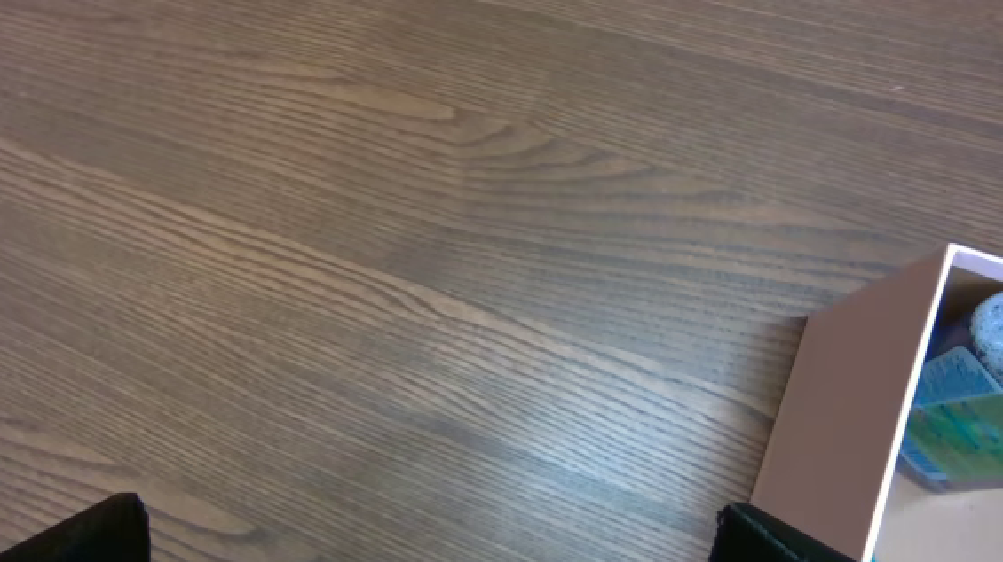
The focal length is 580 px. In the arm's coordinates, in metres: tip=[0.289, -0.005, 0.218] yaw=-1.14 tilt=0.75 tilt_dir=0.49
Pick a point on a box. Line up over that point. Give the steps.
Box: pixel (828, 481)
Where the gripper would land: (459, 503)
Error right in the picture ≈ 0.156 m
Error up in the picture ≈ 0.011 m
Picture right, in the arm's axes = (cos(yaw), sin(yaw)) = (cos(-1.14), sin(-1.14)) = (0.418, -0.909)
Picture up, in the arm's axes = (-sin(yaw), cos(yaw)) = (0.909, 0.418)
Move = error right * picture right + error up * picture up = 0.156 * (0.418, -0.909) + 0.011 * (0.909, 0.418) = (0.075, -0.137) m
New position = tip + move = (0.289, -0.005) + (0.075, -0.137) = (0.364, -0.142) m
Length of the move = sqrt(0.075^2 + (-0.137)^2) = 0.156 m
Lined up before moving (within 0.02 m)? 0.156 >= 0.02, so no
